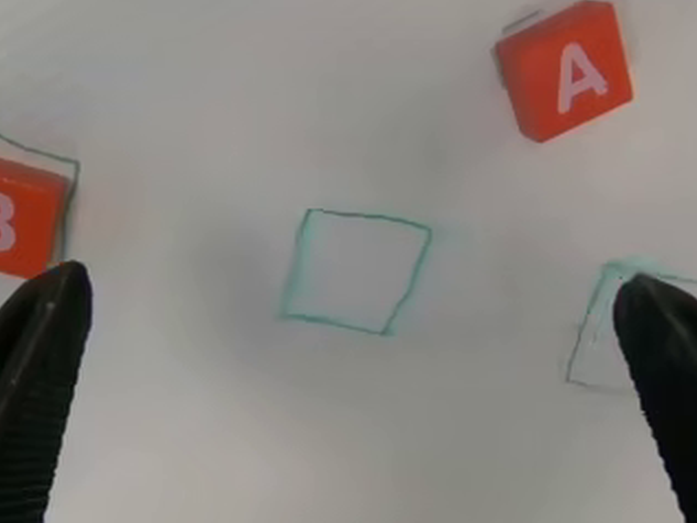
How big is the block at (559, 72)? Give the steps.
Actual size ≈ 3.2 cm
Edges: (511, 95), (621, 44)
Size in the image = √((621 - 511)² + (95 - 44)²) = 121 px
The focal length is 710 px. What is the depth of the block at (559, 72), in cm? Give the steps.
Distance = focal length × actual size / size in the image = 710 × 3.2 / 121 = 18.8 cm
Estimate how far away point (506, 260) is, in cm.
24.0
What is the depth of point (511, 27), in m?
0.206
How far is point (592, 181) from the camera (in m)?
0.231
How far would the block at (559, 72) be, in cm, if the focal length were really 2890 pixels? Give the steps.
Distance = focal length × actual size / size in the image = 2890 × 3.2 / 121 = 76.4 cm
